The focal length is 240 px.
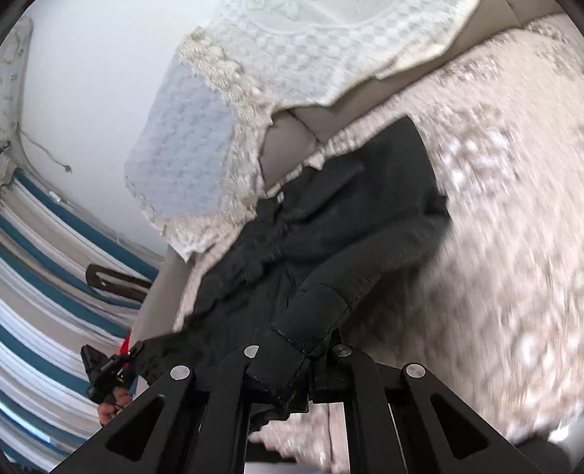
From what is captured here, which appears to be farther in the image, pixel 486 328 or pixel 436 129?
pixel 436 129

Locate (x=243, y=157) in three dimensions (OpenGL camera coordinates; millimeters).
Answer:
(-129, 210, -598)

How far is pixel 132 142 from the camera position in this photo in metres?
0.858

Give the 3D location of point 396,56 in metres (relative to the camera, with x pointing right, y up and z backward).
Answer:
(0.205, 0.362, -0.340)

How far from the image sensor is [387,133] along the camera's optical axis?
1.046 feet

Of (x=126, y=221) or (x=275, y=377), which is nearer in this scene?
(x=275, y=377)

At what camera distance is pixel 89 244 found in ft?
3.674

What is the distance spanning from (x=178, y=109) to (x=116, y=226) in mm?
1205

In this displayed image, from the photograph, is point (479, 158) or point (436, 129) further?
point (436, 129)

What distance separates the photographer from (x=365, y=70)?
1.243 feet

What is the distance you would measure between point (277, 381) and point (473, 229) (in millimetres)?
211

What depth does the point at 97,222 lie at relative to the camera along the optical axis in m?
1.259

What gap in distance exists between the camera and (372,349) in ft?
0.635

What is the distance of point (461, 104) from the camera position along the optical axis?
10.22 inches

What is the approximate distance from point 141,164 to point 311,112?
0.631 metres

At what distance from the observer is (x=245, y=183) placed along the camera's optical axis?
639 mm

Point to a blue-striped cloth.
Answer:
(44, 294)

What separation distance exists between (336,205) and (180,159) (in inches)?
21.44
